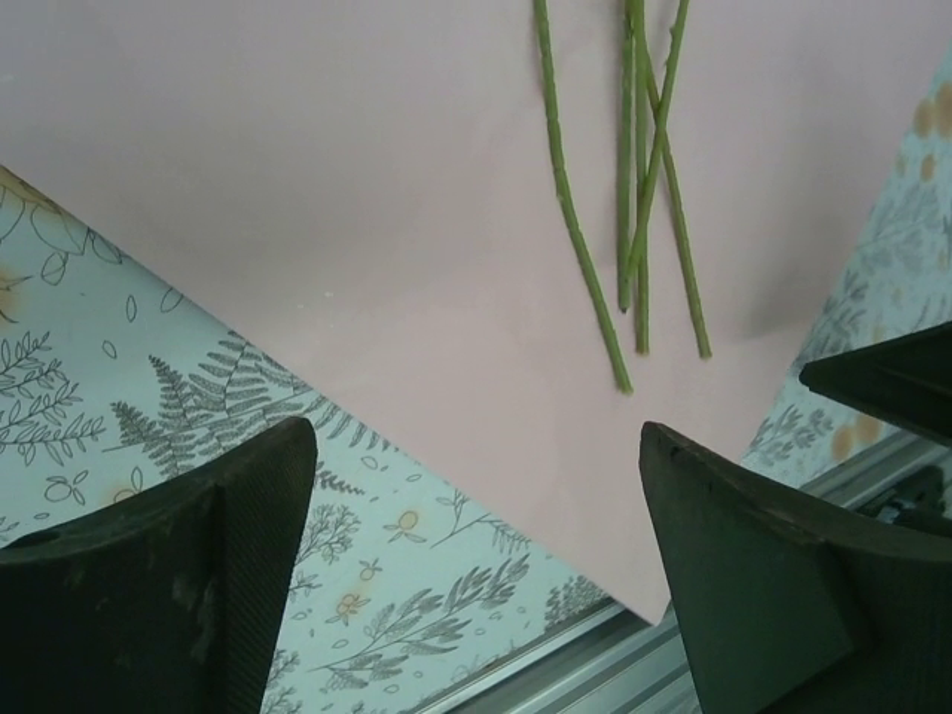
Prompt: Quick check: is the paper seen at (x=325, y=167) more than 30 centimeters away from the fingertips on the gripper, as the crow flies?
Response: No.

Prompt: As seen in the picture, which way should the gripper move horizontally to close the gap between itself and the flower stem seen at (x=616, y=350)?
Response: Right.

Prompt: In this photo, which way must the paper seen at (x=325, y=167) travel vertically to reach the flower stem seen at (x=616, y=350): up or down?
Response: Down.

